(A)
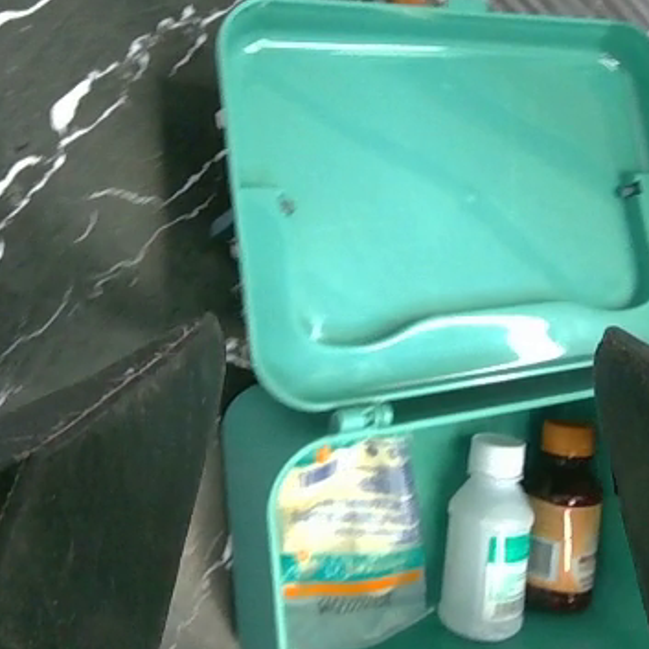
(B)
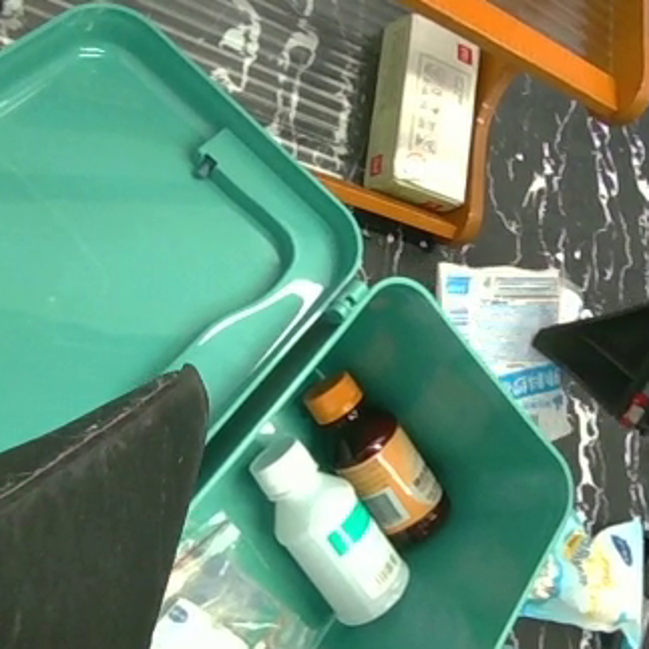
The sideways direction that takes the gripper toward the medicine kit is left.
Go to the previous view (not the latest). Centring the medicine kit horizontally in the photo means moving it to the left.
